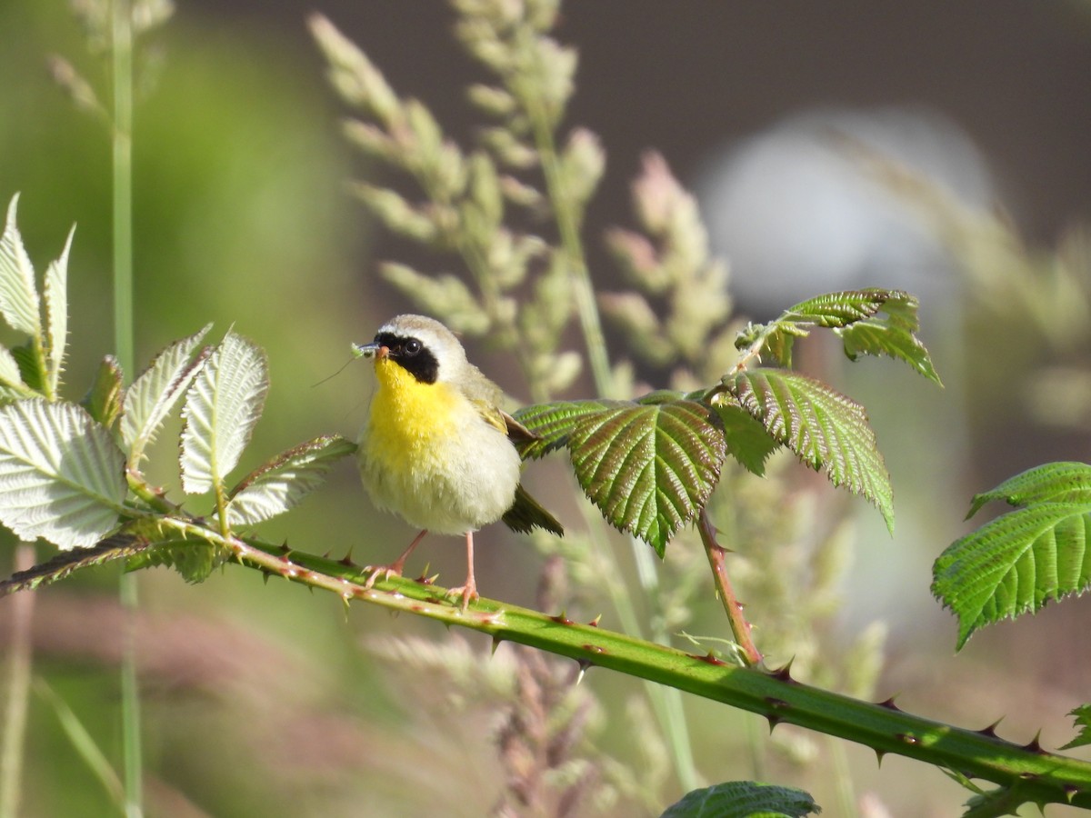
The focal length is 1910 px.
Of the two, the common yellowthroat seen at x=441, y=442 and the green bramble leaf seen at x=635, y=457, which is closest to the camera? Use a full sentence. Comparing the common yellowthroat seen at x=441, y=442 and the green bramble leaf seen at x=635, y=457, the smaller distance from the camera belongs to the green bramble leaf.
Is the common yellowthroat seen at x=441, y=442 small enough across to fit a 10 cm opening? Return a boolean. true
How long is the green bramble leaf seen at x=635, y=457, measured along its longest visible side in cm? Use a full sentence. At full length, the green bramble leaf seen at x=635, y=457 measures close to 5.5 cm.
